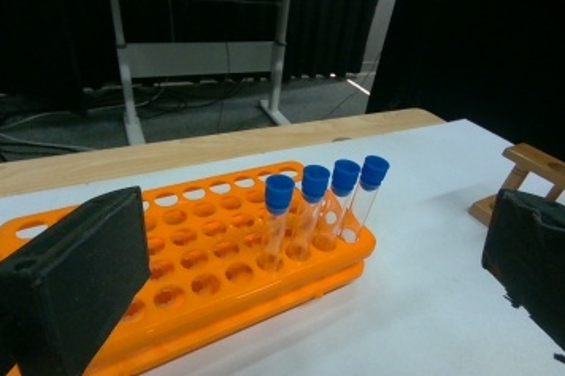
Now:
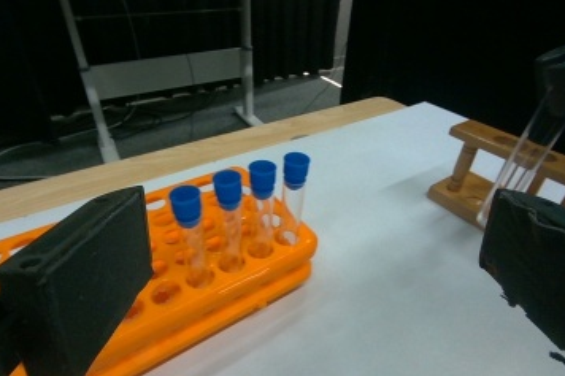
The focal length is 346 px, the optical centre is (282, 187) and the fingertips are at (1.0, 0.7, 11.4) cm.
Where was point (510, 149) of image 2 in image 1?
[561, 176]
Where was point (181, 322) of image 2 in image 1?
[235, 308]
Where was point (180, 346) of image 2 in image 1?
[237, 327]
